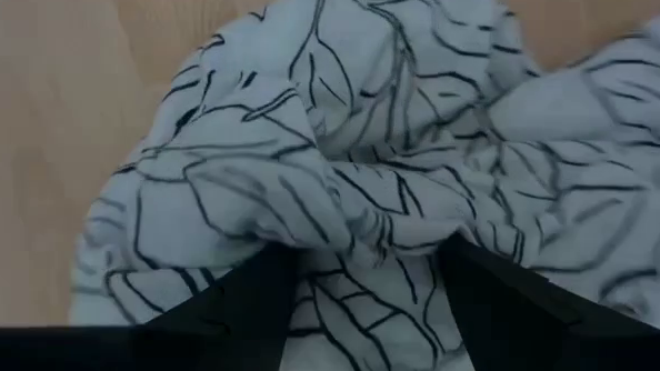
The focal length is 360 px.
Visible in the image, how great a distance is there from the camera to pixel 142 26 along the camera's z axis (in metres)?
0.136

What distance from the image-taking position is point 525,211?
105 millimetres

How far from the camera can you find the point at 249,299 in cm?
7.0

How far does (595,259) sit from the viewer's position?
4.05 inches

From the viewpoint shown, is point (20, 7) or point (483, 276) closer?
point (483, 276)

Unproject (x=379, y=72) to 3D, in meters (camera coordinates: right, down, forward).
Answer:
(0.015, -0.034, 0.107)

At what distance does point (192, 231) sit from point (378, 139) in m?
0.058

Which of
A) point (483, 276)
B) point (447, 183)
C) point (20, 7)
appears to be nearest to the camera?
point (483, 276)

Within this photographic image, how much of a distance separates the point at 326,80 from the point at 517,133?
0.207ft

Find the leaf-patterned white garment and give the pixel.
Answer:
(342, 151)

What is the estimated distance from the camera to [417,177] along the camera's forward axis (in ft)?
0.332

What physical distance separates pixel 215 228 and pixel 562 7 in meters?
0.147

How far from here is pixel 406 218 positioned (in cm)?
9.4

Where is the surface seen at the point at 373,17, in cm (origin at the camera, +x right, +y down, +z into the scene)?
(1.3, -5.0, 10.7)

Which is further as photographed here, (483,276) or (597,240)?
(597,240)

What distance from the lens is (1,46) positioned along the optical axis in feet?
0.452

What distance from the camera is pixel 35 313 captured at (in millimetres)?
155

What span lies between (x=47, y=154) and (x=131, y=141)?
0.035m
